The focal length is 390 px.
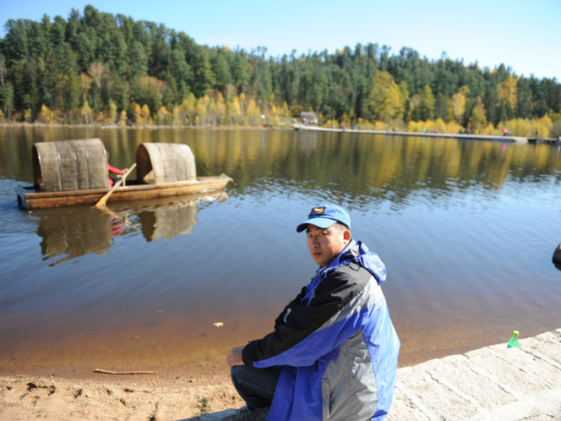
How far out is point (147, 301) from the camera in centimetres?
825

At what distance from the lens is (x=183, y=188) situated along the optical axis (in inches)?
726

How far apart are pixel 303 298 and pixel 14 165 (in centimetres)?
2959

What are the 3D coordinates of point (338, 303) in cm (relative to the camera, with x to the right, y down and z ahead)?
(38, 61, 250)

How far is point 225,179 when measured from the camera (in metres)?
20.2

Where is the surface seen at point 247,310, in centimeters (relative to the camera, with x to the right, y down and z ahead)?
(-69, 208, 803)

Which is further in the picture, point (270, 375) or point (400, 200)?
point (400, 200)

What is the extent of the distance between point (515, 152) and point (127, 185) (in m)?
50.0

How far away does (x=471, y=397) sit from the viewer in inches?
155

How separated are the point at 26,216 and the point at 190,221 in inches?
231

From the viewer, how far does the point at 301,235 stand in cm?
1309

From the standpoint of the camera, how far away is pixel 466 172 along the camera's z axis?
29918 mm

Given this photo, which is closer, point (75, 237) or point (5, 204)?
point (75, 237)

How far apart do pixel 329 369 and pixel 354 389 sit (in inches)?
7.9

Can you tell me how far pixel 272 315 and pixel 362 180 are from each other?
717 inches

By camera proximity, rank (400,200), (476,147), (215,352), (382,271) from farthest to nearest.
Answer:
(476,147) → (400,200) → (215,352) → (382,271)

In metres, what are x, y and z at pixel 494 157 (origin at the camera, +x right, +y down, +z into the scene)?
(23.88, -5.88, 42.58)

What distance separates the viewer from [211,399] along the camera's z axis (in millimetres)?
4938

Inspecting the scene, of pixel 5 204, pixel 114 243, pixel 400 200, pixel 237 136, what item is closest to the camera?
pixel 114 243

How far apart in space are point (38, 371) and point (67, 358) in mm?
437

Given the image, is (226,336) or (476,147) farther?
(476,147)

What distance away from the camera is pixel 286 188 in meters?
21.4

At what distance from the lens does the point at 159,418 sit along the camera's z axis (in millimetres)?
4321
